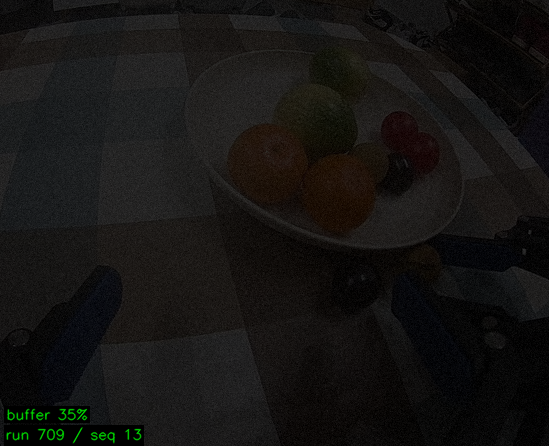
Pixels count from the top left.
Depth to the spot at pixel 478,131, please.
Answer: 30.7 centimeters
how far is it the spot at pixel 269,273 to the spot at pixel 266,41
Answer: 27.4 centimeters
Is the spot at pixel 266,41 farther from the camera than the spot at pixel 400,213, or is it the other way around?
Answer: The spot at pixel 266,41
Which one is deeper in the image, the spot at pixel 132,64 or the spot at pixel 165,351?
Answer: The spot at pixel 132,64
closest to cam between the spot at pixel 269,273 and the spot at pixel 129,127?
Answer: The spot at pixel 269,273
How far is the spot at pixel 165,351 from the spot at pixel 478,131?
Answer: 36.7 centimeters
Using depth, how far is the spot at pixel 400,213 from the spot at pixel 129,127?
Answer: 19.1 centimeters
